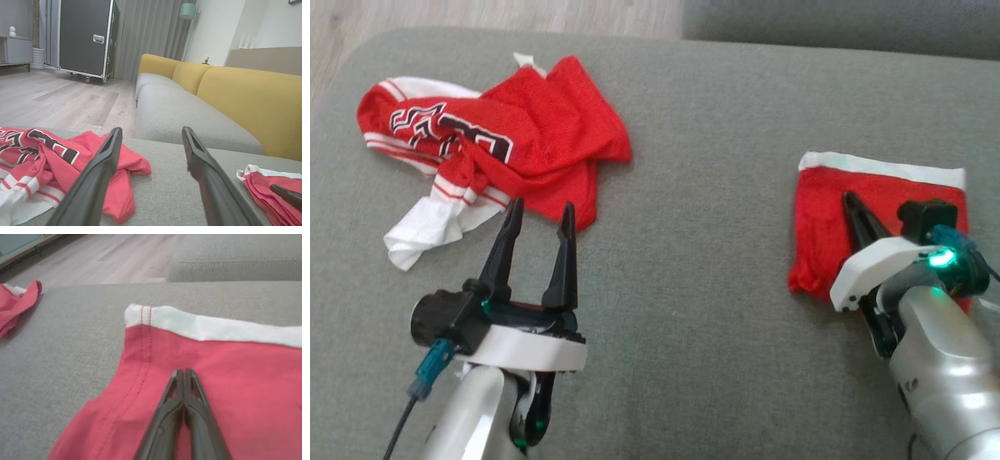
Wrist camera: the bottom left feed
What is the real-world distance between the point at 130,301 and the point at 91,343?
3.21 inches

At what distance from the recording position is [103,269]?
150.0cm

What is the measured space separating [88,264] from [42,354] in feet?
5.48

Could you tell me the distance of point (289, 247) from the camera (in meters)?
0.33

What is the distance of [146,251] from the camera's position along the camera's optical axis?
156.9 cm

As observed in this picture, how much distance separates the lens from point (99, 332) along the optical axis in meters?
0.20

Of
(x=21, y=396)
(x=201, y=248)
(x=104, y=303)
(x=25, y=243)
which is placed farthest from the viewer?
(x=25, y=243)

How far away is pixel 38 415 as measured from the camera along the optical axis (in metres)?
0.14

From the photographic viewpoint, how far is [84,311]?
0.826 feet

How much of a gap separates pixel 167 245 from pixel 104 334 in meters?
1.62

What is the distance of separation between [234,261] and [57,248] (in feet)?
8.13

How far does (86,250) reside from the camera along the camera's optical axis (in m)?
2.00

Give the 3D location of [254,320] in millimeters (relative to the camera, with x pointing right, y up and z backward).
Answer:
(94, 25, -159)

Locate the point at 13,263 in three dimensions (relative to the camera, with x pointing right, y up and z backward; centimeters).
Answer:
(-143.4, 87.9, -221.3)

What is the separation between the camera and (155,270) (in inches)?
49.98

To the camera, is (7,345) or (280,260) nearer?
(7,345)

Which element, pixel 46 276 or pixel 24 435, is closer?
pixel 24 435

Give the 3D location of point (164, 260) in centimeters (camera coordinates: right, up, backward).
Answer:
(9.6, 61.5, -136.0)

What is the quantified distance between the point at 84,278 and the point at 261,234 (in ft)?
4.31

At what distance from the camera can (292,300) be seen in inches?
6.75

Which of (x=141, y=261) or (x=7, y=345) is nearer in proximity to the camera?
(x=7, y=345)

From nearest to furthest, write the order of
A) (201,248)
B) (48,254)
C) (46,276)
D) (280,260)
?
(280,260)
(201,248)
(46,276)
(48,254)

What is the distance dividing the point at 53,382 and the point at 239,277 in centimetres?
37.4
